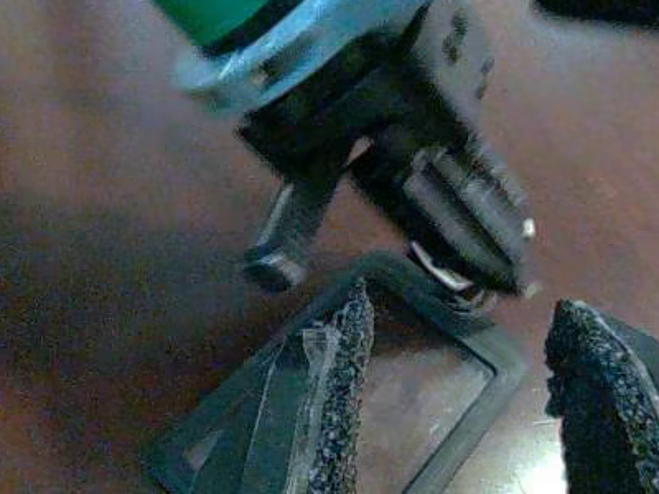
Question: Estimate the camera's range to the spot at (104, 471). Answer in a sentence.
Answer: From the viewpoint of this photo, the spot at (104, 471) is 20.3 cm away.

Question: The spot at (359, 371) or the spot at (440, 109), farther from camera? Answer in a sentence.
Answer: Given the spot at (359, 371) and the spot at (440, 109), the farther one from the lens is the spot at (440, 109).

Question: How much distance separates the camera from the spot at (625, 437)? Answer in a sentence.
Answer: The camera is separated from the spot at (625, 437) by 7.3 cm.

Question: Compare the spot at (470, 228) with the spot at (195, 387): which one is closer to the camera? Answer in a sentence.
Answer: Between the spot at (470, 228) and the spot at (195, 387), the one that comes first in depth is the spot at (470, 228).

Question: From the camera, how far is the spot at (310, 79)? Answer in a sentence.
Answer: In camera coordinates, the spot at (310, 79) has a depth of 15.3 cm.

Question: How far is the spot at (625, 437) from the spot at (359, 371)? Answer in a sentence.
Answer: Measured in 3D, the distance from the spot at (625, 437) to the spot at (359, 371) is 3.3 cm.

